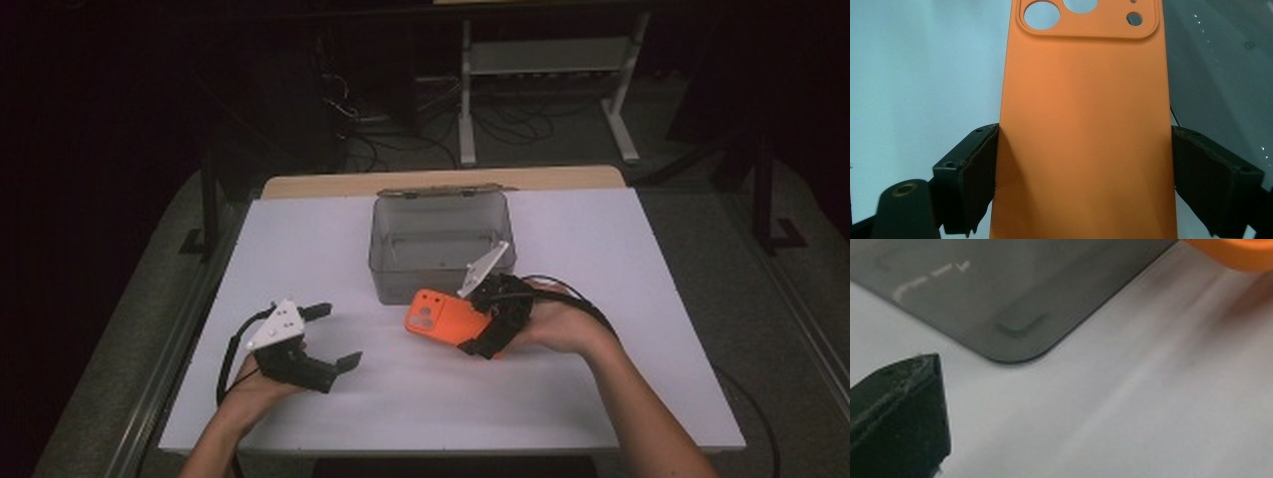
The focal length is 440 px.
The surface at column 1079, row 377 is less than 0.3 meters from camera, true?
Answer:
Yes.
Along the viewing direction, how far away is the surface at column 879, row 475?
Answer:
0.070 meters.
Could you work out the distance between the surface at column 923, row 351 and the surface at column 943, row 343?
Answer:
0.010 meters.
